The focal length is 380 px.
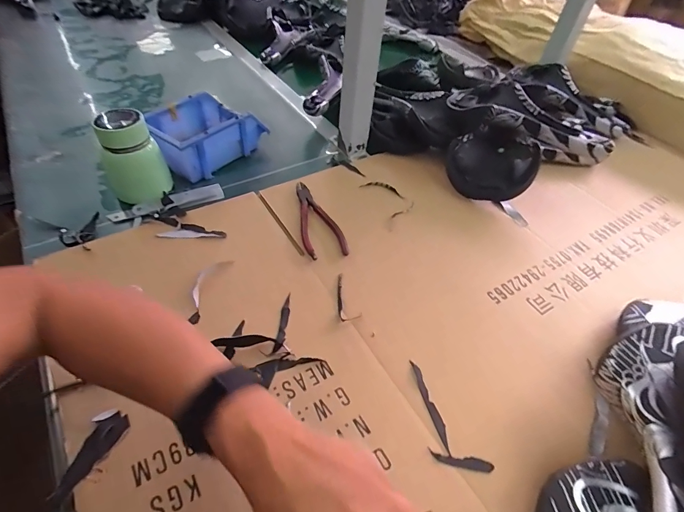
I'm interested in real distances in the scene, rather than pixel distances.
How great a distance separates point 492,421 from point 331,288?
22.6 centimetres

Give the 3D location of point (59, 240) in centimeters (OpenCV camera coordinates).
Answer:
(-38.3, -2.1, 51.1)

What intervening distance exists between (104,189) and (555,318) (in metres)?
0.683

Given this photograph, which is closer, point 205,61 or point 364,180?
point 364,180

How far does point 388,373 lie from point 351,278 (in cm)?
13.3

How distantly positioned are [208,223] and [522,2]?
109.6 centimetres

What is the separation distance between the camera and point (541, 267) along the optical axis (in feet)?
1.721

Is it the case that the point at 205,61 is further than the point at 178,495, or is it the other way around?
the point at 205,61

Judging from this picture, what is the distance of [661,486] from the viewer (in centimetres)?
29.4

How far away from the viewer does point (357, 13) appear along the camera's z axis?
1.701 feet

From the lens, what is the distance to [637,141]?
0.762 metres

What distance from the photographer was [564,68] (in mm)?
816

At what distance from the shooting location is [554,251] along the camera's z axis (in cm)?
55.2

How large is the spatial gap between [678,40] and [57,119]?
1313mm

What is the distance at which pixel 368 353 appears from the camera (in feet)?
1.384

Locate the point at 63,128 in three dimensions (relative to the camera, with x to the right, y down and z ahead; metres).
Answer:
(-0.525, -0.241, 0.711)

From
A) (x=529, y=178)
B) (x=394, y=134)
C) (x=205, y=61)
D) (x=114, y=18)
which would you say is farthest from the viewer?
(x=114, y=18)

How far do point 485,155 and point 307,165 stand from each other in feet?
0.986

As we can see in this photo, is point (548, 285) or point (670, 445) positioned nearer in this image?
point (670, 445)

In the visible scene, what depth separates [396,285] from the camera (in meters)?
0.491

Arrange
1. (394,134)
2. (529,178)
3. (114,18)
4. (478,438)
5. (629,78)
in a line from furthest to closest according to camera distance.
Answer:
(114,18), (629,78), (394,134), (529,178), (478,438)

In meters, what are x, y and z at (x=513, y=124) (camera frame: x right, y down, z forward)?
(0.277, -0.212, 0.607)

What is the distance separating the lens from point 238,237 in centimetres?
51.3
